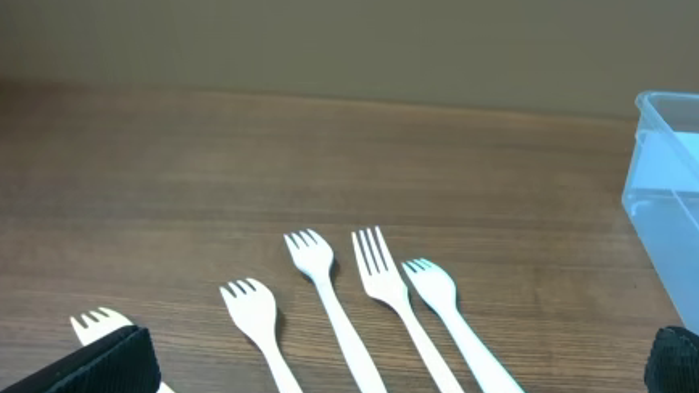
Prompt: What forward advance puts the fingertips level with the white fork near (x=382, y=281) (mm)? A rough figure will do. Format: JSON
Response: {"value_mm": 213}

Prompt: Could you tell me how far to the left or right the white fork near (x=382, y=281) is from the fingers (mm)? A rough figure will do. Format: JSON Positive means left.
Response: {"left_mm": 16}

